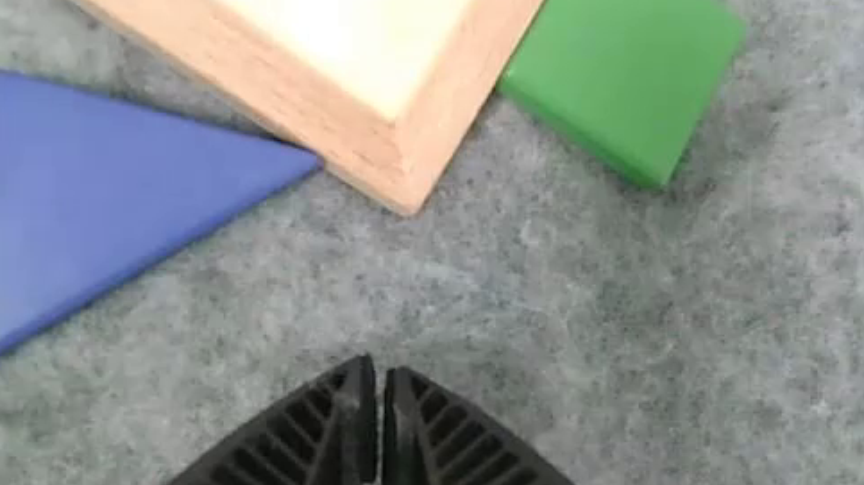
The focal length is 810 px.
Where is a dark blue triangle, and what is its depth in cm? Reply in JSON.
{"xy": [84, 212], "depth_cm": 11.4}
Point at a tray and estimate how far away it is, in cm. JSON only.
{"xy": [208, 42], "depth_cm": 12.5}
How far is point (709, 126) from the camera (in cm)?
15.1
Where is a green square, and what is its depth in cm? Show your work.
Pixel: (621, 49)
Edges: (544, 4), (709, 101)
Apparent size = sqrt((709 - 544)**2 + (101 - 4)**2) = 191 px
Actual size ~ 3.3 cm
Distance from the camera = focal length * actual size / apparent size = 810 * 3.3 / 191 = 14.0 cm
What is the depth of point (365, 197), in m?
0.14
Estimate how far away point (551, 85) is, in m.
0.14
